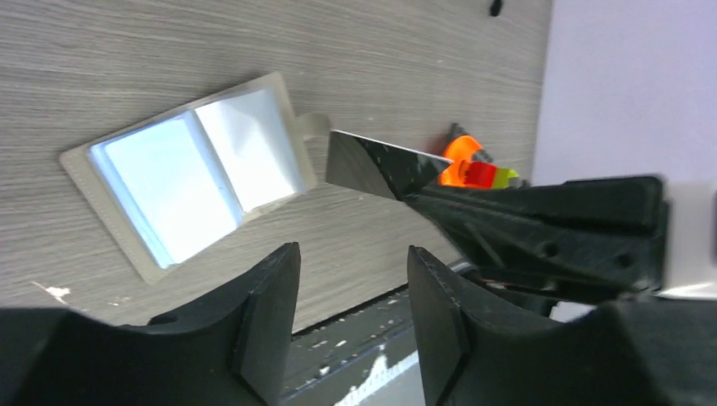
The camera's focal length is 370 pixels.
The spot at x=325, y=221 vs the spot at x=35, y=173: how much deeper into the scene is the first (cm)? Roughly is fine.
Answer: 17 centimeters
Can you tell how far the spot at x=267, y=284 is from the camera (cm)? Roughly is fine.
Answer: 10 centimeters
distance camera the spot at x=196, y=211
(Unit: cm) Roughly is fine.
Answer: 27 centimeters
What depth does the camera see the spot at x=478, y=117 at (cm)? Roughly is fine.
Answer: 56 centimeters
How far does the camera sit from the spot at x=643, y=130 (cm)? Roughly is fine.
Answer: 65 centimeters
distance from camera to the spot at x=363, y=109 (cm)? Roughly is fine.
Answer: 39 centimeters
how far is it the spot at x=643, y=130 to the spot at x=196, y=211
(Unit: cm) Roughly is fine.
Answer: 75 centimeters
